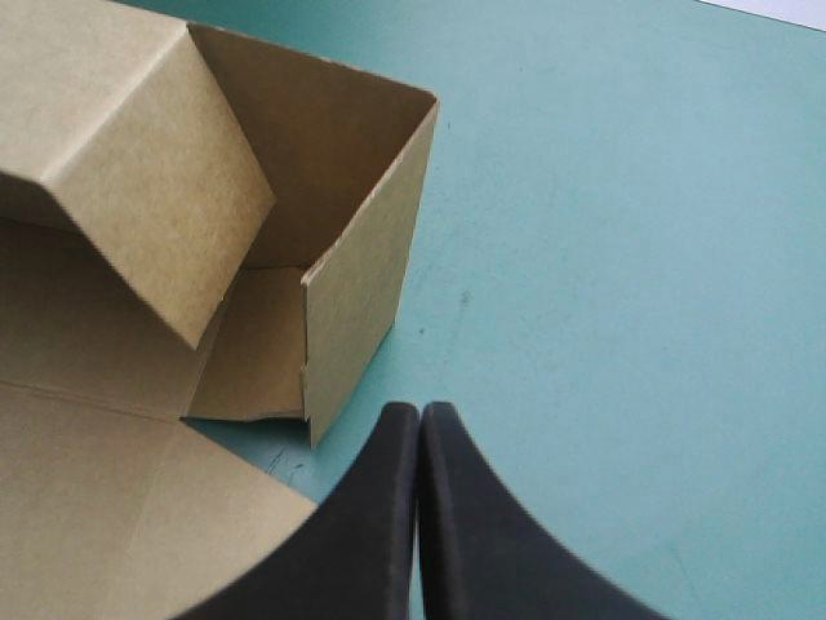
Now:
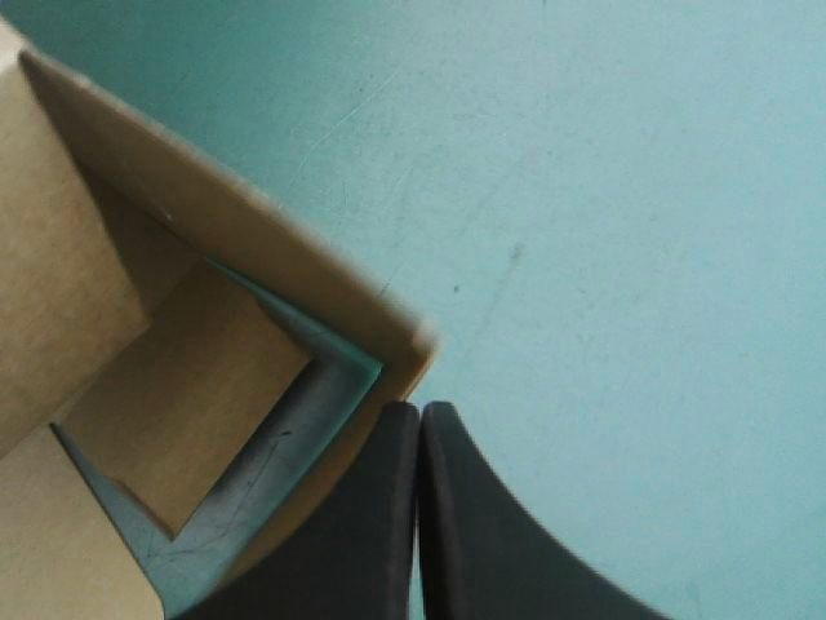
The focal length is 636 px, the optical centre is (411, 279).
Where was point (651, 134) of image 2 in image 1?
[548, 200]
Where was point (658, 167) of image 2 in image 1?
[559, 222]
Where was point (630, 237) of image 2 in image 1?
[549, 273]
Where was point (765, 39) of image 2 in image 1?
[617, 126]
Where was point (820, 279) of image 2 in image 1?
[704, 283]
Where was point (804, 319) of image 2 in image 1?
[700, 315]
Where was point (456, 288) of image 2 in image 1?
[421, 331]
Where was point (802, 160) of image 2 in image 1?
[666, 202]
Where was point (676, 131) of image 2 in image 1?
[566, 195]
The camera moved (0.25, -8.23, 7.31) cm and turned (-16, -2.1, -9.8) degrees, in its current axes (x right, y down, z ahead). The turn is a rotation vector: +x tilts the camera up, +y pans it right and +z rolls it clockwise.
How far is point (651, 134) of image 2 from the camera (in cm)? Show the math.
Match in image 1: (548, 200)
Lens distortion: small
Without the rotation = (548, 200) rotated by (16, 2.1, 9.8) degrees = (612, 37)
Shift in y = 37 - 134 = -97 px
Pixels from centre = 37 - 279 = -242 px
Depth = (focal length * move down - pixels from centre * move ahead) / shift = (636 * (-8.23) - (-242) * 7.31) / (-97) = (-5234.28 - (-1769.02)) / (-97) = -3465.26 / (-97) = 35.7 cm
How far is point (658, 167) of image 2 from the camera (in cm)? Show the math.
Match in image 1: (559, 222)
Lens distortion: small
Without the rotation = (559, 222) rotated by (16, 2.1, 9.8) degrees = (618, 64)
Shift in y = 64 - 167 = -103 px
Pixels from centre = 64 - 279 = -215 px
Depth = (focal length * move down - pixels from centre * move ahead) / shift = (636 * (-8.23) - (-215) * 7.31) / (-103) = (-5234.28 - (-1571.65)) / (-103) = -3662.63 / (-103) = 35.6 cm
